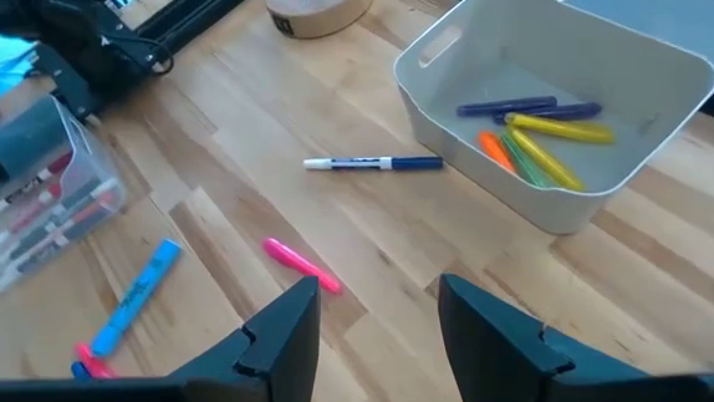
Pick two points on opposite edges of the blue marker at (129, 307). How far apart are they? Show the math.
Physical size ≈ 12.0 cm
Edges: (96, 355), (174, 243)
Apparent size = √((174 - 96)² + (355 - 243)²) = 136 px
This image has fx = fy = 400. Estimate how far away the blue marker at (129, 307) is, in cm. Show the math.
Depth = focal length · physical size / apparent size = 400 · 12.0 / 136 = 35.3 cm
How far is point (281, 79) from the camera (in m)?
0.477
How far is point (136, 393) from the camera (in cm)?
3.5
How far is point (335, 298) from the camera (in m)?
0.344
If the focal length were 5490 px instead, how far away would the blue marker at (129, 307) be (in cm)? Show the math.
Depth = focal length · physical size / apparent size = 5490 · 12.0 / 136 = 484.4 cm
